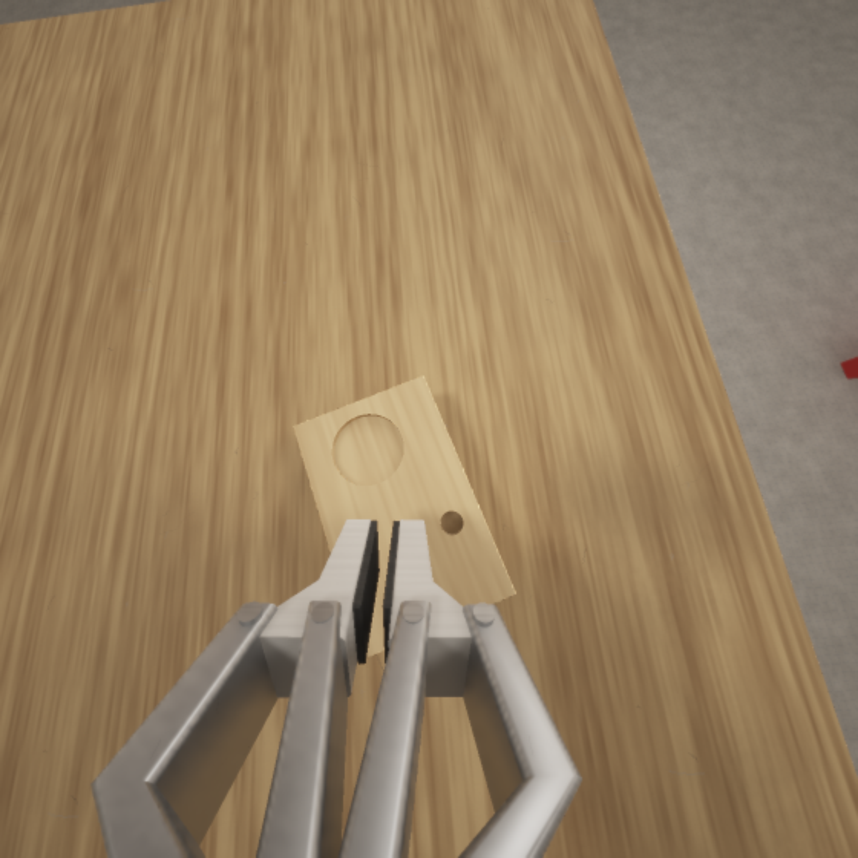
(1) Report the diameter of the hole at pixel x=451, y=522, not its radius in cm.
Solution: 1
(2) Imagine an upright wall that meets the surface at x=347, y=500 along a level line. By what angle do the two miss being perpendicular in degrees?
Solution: 0
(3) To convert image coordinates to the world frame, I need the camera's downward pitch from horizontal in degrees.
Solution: 76
